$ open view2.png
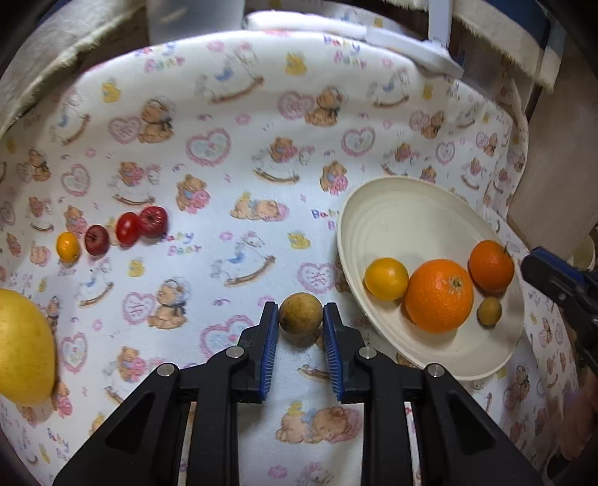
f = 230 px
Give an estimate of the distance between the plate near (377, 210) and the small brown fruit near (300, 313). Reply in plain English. As the crow flies, the plate near (377, 210) to the small brown fruit near (300, 313) is 13.0 centimetres.
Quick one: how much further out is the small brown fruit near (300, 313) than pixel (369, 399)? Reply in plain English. The extra depth of the small brown fruit near (300, 313) over pixel (369, 399) is 5.3 centimetres.
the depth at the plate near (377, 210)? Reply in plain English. The estimated depth of the plate near (377, 210) from the camera is 19.9 centimetres.
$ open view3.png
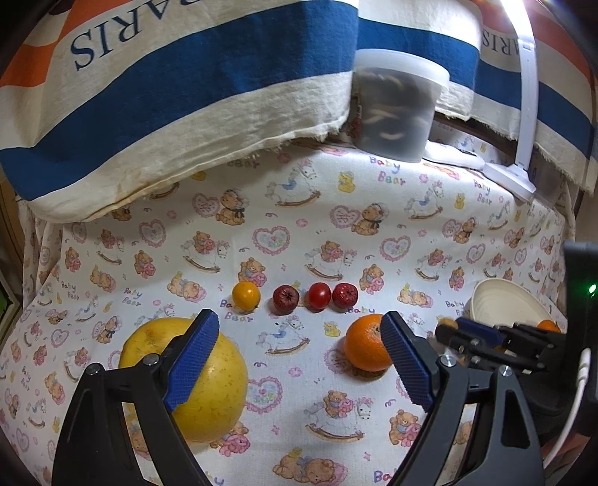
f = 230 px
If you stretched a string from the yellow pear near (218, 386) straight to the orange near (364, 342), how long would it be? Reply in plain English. Measured point to point, the yellow pear near (218, 386) and the orange near (364, 342) are 11.0 centimetres apart.
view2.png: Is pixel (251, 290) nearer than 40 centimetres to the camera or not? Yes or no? Yes
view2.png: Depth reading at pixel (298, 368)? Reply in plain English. Looking through the camera, pixel (298, 368) is about 12.3 centimetres away.
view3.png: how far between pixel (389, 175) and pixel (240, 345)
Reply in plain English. The 3D distance between pixel (389, 175) and pixel (240, 345) comes to 20.3 centimetres.
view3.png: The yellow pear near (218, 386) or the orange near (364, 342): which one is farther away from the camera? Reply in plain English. Between the yellow pear near (218, 386) and the orange near (364, 342), the greater distance from the camera belongs to the orange.
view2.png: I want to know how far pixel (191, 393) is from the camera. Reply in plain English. The camera sees pixel (191, 393) at a depth of 6.4 centimetres.
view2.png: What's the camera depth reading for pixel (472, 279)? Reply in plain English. The distance between the lens and pixel (472, 279) is 16.7 centimetres.
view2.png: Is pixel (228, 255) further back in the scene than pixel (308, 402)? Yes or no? Yes
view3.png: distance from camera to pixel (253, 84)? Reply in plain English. The estimated depth of pixel (253, 84) from the camera is 12.1 centimetres.
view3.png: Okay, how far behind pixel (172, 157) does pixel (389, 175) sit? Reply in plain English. Pixel (389, 175) is farther from the camera than pixel (172, 157) by 5.3 centimetres.
